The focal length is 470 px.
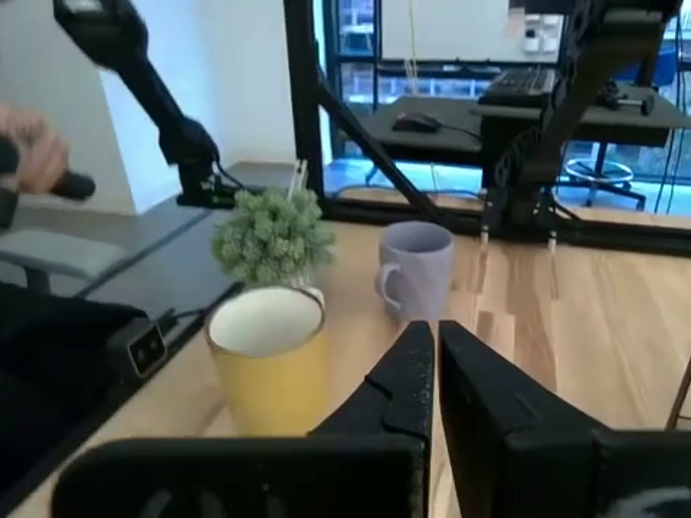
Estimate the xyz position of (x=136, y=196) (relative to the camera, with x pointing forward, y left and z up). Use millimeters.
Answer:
(3035, 1295, 390)

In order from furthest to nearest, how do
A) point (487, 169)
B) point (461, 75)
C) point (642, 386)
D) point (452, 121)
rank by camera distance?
point (461, 75), point (452, 121), point (487, 169), point (642, 386)

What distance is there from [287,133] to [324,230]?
10.577 feet

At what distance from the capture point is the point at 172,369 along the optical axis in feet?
1.672

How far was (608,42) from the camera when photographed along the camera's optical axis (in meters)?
0.431

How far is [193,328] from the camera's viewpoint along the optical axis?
56.8 cm

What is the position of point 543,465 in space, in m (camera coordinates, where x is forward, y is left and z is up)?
(0.047, -0.021, -0.022)

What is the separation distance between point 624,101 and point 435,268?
2.562ft

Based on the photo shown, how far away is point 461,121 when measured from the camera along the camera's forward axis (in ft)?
3.952

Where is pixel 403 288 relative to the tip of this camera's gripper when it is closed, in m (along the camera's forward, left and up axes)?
(0.426, -0.046, -0.015)

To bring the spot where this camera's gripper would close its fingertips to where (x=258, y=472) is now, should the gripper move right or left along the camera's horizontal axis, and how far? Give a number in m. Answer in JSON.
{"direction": "left", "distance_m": 0.028}

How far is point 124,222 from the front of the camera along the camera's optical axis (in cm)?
297.5

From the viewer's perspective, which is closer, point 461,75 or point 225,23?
point 461,75

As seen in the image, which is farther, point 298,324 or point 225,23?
point 225,23

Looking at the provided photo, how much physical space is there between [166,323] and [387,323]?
0.810ft

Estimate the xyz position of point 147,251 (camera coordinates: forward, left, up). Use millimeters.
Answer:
(2610, 1053, 43)

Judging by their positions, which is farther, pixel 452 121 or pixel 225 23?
pixel 225 23

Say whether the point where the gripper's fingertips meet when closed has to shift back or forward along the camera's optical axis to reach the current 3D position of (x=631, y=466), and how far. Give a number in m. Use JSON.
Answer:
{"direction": "back", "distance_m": 0.075}

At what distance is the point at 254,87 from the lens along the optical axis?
11.551ft

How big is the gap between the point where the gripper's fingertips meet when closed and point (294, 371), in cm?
26.5

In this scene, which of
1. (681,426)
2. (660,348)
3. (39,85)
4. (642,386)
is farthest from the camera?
(39,85)

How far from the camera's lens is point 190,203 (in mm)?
940

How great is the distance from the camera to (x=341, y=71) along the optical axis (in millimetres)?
3373

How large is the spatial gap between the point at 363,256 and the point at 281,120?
3097 mm

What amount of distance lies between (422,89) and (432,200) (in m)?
2.610

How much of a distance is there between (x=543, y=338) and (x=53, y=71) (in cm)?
307.6

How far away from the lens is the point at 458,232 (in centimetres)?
77.6
